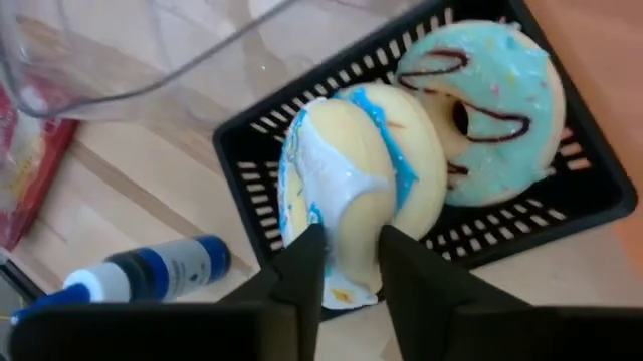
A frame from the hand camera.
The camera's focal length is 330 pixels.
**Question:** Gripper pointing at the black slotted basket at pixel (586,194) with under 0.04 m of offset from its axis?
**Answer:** no

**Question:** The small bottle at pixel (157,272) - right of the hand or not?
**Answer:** no

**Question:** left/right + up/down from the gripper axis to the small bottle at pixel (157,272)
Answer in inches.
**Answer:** 3.9 in left; 2.0 in down

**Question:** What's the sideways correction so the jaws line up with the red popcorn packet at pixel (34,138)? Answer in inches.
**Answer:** 10.5 in left

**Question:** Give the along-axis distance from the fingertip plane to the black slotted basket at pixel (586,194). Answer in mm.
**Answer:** 21 mm

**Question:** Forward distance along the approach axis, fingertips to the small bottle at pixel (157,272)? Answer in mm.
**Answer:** 50 mm

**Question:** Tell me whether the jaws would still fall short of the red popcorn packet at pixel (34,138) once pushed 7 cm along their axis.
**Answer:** yes

